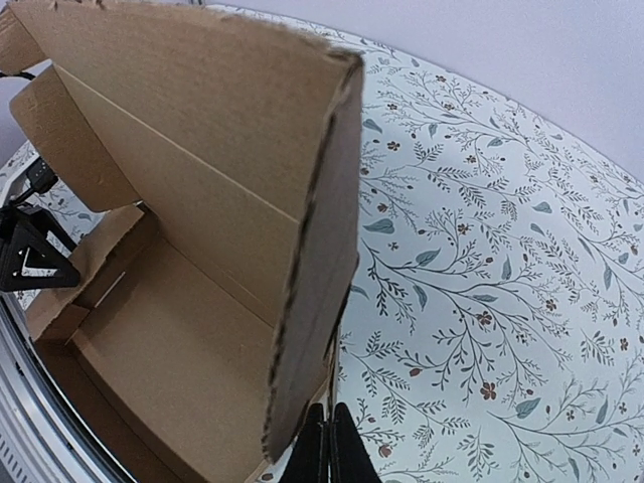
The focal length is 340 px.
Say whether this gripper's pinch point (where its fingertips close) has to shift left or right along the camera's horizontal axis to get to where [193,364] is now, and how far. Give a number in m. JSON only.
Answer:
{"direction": "left", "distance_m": 0.125}

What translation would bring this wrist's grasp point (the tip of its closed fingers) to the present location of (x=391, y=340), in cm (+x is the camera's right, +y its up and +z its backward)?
(6.5, -4.4, -22.3)

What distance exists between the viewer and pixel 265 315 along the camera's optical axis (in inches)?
12.03

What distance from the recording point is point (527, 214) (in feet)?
1.25

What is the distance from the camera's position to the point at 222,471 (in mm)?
254

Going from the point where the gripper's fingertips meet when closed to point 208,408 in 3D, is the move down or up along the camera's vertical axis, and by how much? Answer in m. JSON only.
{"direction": "down", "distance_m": 0.103}

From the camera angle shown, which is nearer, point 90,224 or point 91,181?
point 91,181

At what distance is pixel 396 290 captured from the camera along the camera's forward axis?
34.0 centimetres

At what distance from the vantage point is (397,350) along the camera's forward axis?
312mm

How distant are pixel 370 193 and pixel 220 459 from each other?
1.062 feet

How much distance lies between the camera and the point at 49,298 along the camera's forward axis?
0.27 m

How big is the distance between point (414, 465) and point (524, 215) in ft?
1.03

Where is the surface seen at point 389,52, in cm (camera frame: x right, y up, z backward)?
(11.9, 33.4, -54.4)

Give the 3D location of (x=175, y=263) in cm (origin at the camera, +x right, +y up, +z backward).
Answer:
(-15.9, -2.5, -34.6)

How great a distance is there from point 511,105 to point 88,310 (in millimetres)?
666

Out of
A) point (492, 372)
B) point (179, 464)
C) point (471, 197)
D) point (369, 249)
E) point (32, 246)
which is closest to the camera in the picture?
point (32, 246)

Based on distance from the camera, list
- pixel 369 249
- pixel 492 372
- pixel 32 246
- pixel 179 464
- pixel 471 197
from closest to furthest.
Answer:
pixel 32 246 < pixel 179 464 < pixel 492 372 < pixel 369 249 < pixel 471 197

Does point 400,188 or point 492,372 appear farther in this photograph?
point 400,188

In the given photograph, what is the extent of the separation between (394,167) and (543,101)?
308 mm

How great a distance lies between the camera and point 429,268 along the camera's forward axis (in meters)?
0.35

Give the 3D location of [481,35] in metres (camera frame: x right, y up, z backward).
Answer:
(0.250, 0.322, -0.437)

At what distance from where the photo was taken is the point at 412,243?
1.198ft

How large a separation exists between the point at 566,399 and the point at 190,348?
1.290 feet

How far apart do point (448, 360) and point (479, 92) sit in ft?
1.42

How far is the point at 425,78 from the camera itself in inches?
19.91

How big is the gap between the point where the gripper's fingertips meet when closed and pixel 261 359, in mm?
227
